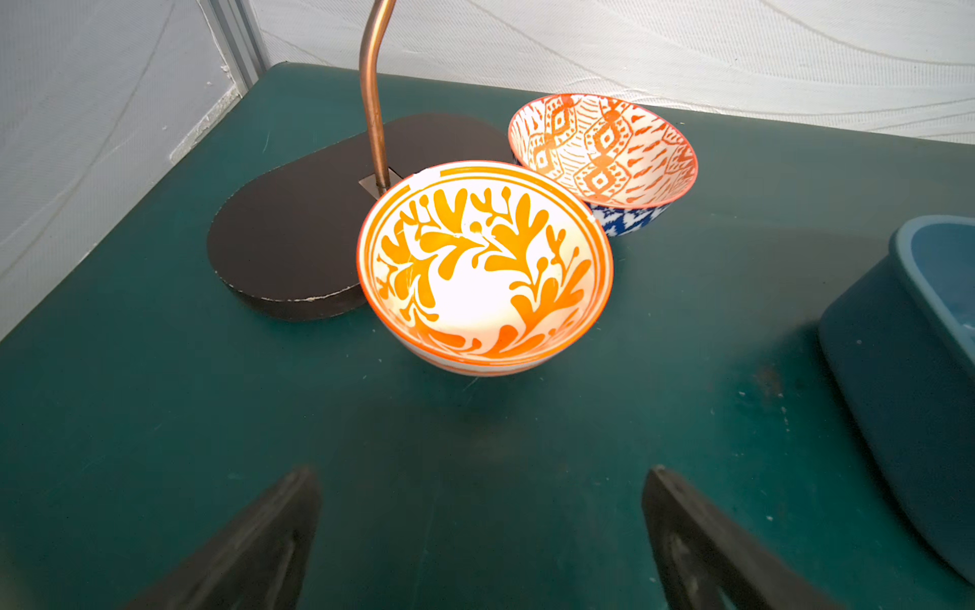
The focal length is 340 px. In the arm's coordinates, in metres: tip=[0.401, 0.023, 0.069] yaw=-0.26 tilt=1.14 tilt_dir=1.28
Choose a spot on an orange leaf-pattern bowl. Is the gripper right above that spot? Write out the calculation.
Orange leaf-pattern bowl: pixel (485, 264)
Spot straight below the gripper: (475, 522)
Gap right in the picture ≈ 0.003 m
Gap up in the picture ≈ 0.108 m
Picture right, in the arm's axes = (cos(yaw), sin(yaw)) = (cos(-0.26), sin(-0.26)) = (0.966, -0.257)
Picture up, in the arm's axes = (-sin(yaw), cos(yaw)) = (0.257, 0.966)
Move = gap right × picture right + gap up × picture up = 0.003 × (0.966, -0.257) + 0.108 × (0.257, 0.966) = (0.031, 0.104) m
Target = tip + move = (0.401, 0.023) + (0.031, 0.104) = (0.432, 0.127) m
Length of the move = √(0.031² + 0.104²) = 0.109 m
Lined up (within 0.02 m)? 0.109 ≥ 0.02, so no
